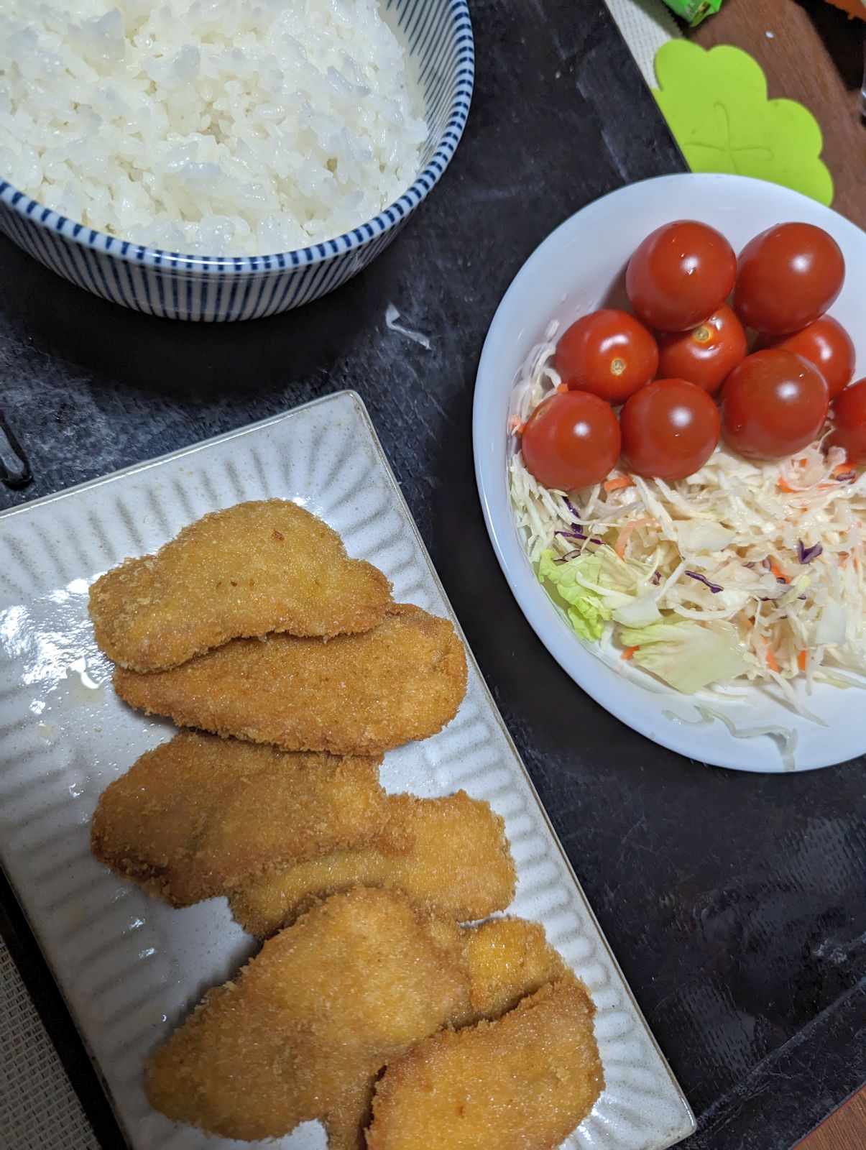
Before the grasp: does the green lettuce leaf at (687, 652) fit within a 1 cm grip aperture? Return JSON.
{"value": false}

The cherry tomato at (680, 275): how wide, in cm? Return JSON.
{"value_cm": 2.7}

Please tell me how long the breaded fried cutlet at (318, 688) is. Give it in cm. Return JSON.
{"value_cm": 8.3}

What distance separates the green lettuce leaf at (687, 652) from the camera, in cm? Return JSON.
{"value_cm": 32.5}

